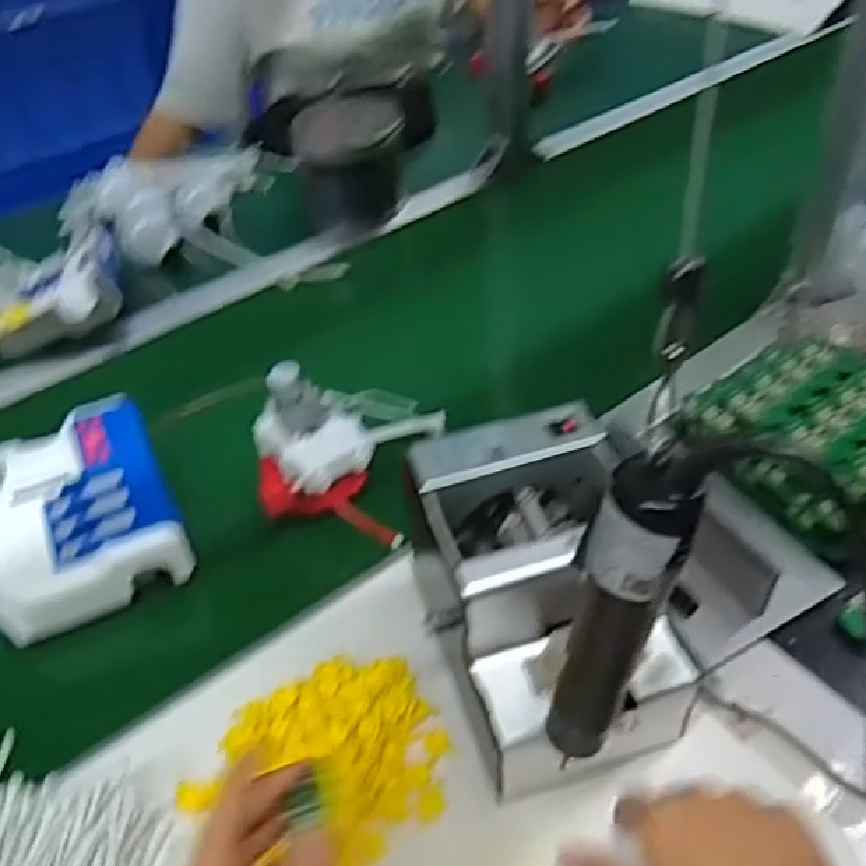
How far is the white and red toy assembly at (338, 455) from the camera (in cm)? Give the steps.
Edges: (265, 376), (440, 434)
Real size ≈ 14.8 cm
Size in pixels = √((440 - 265)² + (434 - 376)²) = 184 px
Focal length ≈ 850 px
Distance from the camera = focal length × real size / size in pixels = 850 × 14.8 / 184 = 68.4 cm
